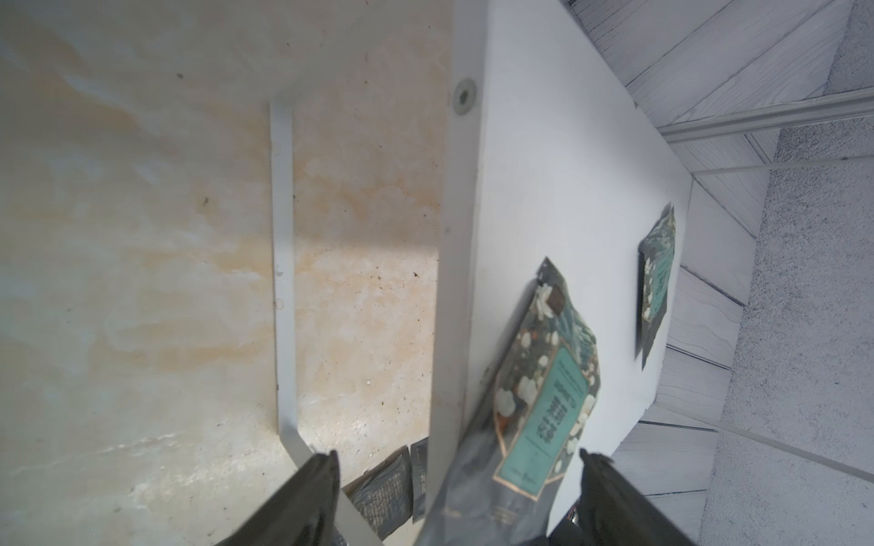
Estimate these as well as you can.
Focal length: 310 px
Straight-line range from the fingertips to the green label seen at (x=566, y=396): 1.8 in.
